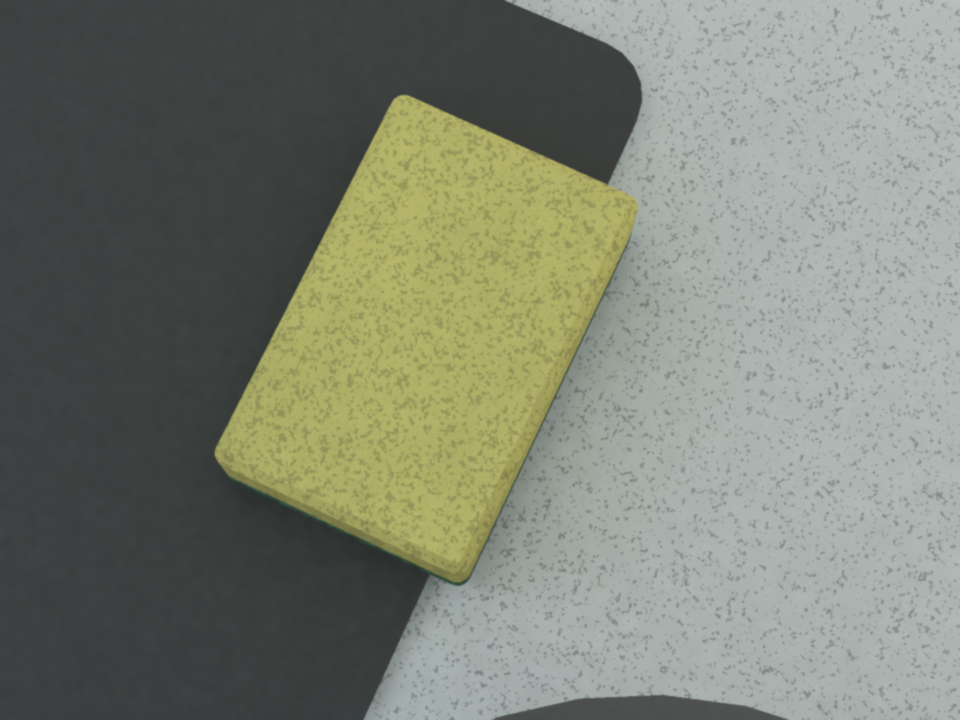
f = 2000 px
Operator: Camera distance of the sponge seen at <428, 339>?
Options: 15.9 in | 27.7 in
Robot: 15.9 in
Operator: Say how far the surface at <323, 370> is from the surface at <341, 538>.
Options: 0.4 in | 2.9 in | 1.5 in | 0.8 in
Robot: 1.5 in
Operator: How far does the surface at <633, 211> lie from the point of view of this shot?
Options: 16.2 in | 22.7 in
Robot: 16.2 in
Operator: From the camera, how far is the surface at <341, 538>?
Options: 16.5 in | 7.7 in | 35.2 in
Robot: 16.5 in
Operator: If you stretched a string from the sponge seen at <428, 339> straight to the surface at <633, 211>, how long would it be?
Options: 2.0 in | 1.1 in
Robot: 2.0 in
Operator: Compute the depth of the surface at <556, 365> in camera coordinates.
Options: 43.8 in | 15.8 in | 9.5 in | 26.3 in
Robot: 15.8 in
Operator: Estimate the distance that separates the surface at <556, 365> and the surface at <491, 307>.
Options: 6.4 in | 0.7 in | 1.5 in | 3.1 in
Robot: 0.7 in
Operator: Could you tell me how far apart the surface at <754, 467> and the surface at <309, 46> really are?
Options: 5.3 in | 10.0 in | 2.8 in | 19.0 in
Robot: 5.3 in
